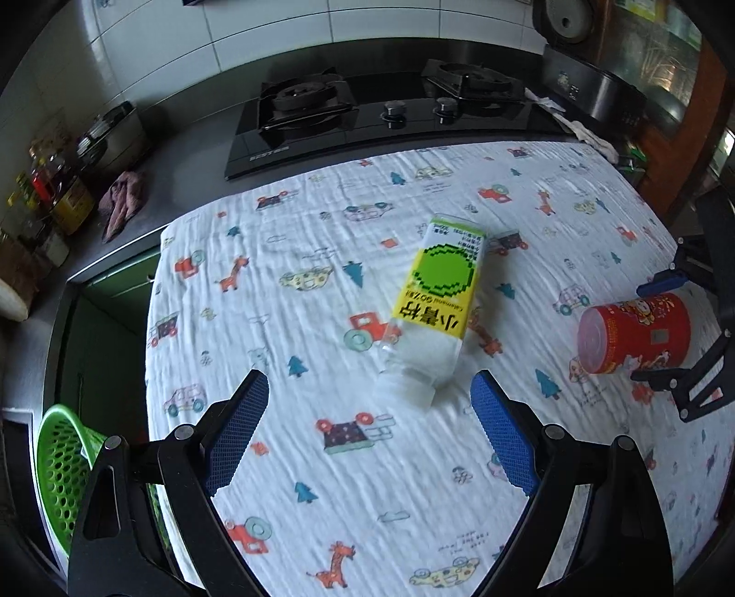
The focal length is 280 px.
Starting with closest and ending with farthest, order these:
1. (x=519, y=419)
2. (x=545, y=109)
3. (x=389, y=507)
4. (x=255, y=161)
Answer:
(x=519, y=419), (x=389, y=507), (x=255, y=161), (x=545, y=109)

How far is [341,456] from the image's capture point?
0.181 meters

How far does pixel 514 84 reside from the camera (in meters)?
0.481

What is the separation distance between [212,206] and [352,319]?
0.264 m

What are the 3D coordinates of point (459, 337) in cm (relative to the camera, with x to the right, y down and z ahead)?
(5.8, 2.7, 17.8)

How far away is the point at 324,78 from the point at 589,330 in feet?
2.232

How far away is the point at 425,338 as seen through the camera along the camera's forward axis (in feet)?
0.587

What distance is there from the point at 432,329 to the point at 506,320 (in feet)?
0.293

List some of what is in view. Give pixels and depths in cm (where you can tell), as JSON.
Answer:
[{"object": "green perforated plastic basket", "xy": [58, 469]}, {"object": "black two-burner gas hob", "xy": [381, 115], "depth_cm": 45.6}, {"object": "white crinkled cloth", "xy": [414, 482], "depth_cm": 16.8}]

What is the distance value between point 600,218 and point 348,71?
0.743 meters

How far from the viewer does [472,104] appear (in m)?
0.495

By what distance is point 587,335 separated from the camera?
185 millimetres

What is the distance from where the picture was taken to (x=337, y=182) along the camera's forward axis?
0.336 m

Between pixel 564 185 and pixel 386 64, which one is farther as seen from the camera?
pixel 386 64

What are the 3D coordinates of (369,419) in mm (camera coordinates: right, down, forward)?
(-1, 90, 195)

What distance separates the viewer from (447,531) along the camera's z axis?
145 millimetres

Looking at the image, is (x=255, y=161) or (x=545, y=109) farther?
(x=545, y=109)

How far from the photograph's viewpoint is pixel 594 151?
0.382 meters
